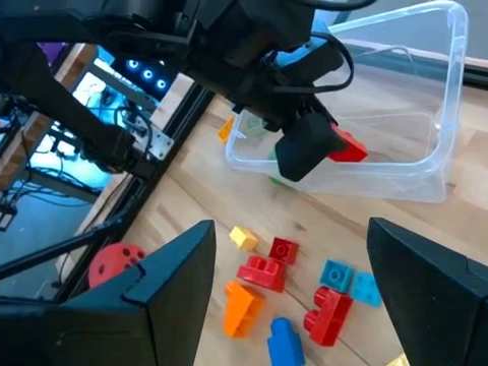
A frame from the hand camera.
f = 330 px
<question>How far off are the gripper fingertips from the smooth white plastic bin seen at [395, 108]? Answer in centimetres. Tell me briefly.</question>
<answer>Close to 42.4 cm.</answer>
<question>How far off are the gripper fingertips from the block seen at [285, 344]? Answer in centimetres. Tell me briefly.</question>
<answer>Close to 34.7 cm.</answer>
